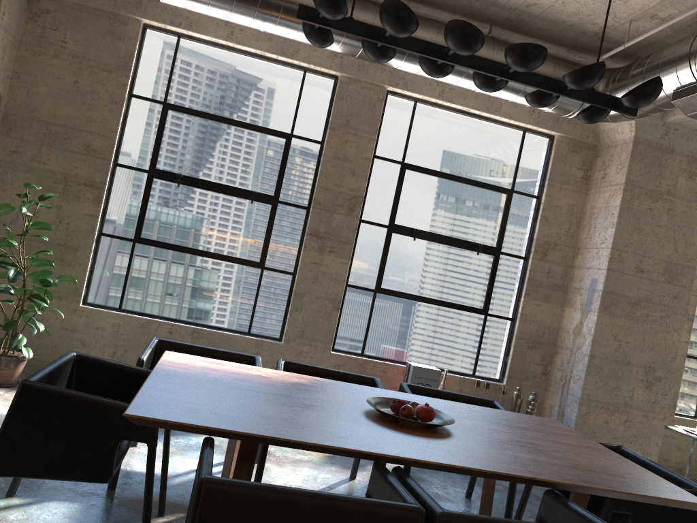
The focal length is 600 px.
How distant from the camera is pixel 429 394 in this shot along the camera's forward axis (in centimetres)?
410

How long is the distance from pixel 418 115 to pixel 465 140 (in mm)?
535

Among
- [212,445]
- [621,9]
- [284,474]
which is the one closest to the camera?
[212,445]

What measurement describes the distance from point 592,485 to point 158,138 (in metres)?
4.43

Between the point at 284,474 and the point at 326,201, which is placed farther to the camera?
the point at 326,201

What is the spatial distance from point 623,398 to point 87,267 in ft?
16.3

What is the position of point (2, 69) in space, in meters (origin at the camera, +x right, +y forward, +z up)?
(-2.81, 4.89, 1.55)

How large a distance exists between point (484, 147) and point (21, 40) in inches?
167

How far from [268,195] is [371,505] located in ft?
13.3

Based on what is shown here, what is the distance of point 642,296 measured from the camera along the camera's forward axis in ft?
18.3

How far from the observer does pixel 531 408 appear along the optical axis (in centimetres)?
545

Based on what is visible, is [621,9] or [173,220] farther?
[173,220]

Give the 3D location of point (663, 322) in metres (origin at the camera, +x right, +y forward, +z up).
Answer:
(2.94, 5.62, -0.57)

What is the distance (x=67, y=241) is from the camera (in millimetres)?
5183

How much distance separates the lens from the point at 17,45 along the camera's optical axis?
5.07 meters

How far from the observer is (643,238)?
556cm

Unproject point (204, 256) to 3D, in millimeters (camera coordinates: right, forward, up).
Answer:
(-1301, 5456, 46)

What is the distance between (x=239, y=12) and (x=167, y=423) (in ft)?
12.1

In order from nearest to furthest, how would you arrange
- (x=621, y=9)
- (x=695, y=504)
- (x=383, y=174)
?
(x=695, y=504) < (x=621, y=9) < (x=383, y=174)

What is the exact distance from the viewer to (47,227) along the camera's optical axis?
4611mm

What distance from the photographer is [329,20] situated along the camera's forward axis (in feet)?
9.28

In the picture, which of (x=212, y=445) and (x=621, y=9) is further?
(x=621, y=9)

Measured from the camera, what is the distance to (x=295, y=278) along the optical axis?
5598 millimetres
